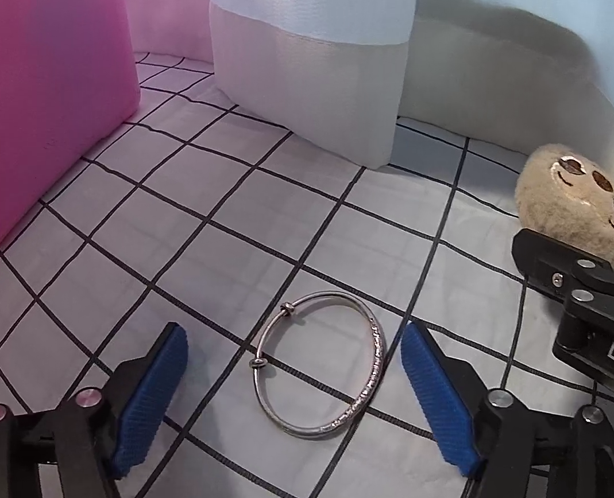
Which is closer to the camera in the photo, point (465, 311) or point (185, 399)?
point (185, 399)

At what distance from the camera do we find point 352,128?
0.535 feet

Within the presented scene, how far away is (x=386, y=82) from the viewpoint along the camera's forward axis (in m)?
0.141

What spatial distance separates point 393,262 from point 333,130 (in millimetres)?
73

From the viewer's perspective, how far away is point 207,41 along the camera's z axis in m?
0.239

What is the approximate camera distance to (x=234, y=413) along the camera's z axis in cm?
10.8

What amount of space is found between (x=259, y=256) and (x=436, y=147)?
0.122 m

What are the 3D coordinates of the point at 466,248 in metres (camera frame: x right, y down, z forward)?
(0.072, 0.000, 0.148)

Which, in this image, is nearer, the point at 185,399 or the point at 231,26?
the point at 185,399

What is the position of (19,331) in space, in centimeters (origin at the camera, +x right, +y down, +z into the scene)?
(-12.9, 3.9, 11.7)

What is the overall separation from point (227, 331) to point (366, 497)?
7.7cm

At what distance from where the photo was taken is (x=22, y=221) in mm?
151

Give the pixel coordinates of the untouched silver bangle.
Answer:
(320,364)

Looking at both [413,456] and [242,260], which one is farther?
[242,260]

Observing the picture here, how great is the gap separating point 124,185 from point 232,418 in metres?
0.130

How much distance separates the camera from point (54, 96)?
135mm

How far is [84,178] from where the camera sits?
171 millimetres

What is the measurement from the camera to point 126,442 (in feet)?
0.203
